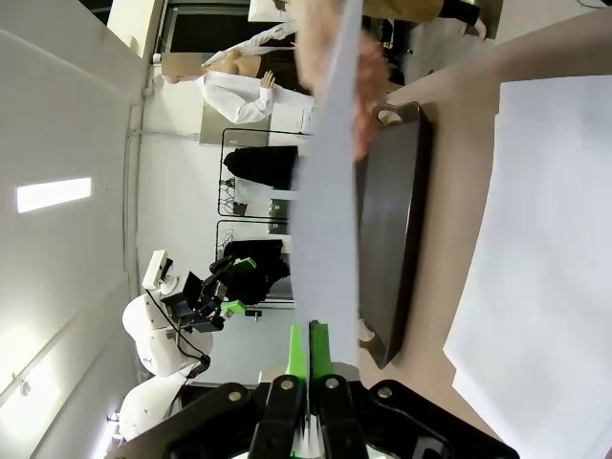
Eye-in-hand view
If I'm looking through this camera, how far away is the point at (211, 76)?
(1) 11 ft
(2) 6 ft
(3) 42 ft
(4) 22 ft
(2) 6 ft
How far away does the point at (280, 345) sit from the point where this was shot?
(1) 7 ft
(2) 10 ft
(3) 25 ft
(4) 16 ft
(4) 16 ft
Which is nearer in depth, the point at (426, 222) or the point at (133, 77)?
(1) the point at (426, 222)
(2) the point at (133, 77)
(1) the point at (426, 222)
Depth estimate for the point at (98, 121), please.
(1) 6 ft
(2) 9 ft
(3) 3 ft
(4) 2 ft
(2) 9 ft
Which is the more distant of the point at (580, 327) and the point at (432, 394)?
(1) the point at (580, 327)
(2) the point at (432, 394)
(2) the point at (432, 394)
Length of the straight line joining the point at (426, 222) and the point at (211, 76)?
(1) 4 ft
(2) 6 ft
(2) 6 ft
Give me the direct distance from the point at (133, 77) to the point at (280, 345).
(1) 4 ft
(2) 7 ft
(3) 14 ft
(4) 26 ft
(3) 14 ft
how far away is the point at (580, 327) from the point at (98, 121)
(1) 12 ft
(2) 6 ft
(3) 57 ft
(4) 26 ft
(1) 12 ft
